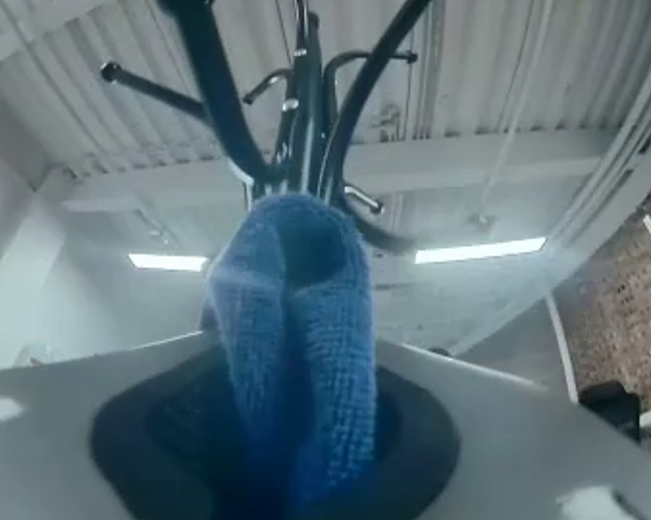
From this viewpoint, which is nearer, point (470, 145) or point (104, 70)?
point (104, 70)

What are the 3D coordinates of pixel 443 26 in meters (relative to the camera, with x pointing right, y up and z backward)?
(0.756, 1.310, -1.307)

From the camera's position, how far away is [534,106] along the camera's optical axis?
1808 mm

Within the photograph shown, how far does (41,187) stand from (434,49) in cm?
377.4

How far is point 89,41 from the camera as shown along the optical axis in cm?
119.8

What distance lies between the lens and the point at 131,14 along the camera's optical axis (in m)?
1.103

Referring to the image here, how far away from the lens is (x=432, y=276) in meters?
3.925

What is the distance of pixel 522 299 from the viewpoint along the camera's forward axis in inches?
162.21

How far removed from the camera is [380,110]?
6.179 feet

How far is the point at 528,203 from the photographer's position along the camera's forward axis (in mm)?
2732

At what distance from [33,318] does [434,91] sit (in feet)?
14.154

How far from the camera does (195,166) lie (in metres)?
2.312

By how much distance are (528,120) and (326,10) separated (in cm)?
179.9

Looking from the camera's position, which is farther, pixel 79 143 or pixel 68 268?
pixel 68 268

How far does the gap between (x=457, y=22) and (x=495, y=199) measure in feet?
5.933

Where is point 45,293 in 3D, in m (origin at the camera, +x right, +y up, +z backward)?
(-3.025, -0.577, -2.433)

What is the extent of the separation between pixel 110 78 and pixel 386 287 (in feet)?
13.347

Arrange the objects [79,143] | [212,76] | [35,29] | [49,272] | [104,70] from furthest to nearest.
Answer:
1. [49,272]
2. [79,143]
3. [35,29]
4. [104,70]
5. [212,76]

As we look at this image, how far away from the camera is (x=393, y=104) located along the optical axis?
6.022ft

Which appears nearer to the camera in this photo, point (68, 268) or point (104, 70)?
point (104, 70)

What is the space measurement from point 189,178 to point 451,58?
2235 millimetres

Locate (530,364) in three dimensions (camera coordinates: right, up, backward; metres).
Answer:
(2.935, -1.631, -3.907)

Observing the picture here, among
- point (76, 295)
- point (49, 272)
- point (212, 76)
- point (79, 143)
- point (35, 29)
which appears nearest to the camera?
point (212, 76)
